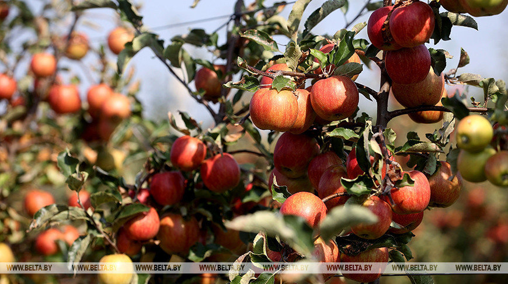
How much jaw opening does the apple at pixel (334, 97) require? 7.5 cm
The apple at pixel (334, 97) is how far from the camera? 99.7 cm
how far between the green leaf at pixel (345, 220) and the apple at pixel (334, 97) 28.0 cm
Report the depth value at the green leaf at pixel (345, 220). 76.7 cm
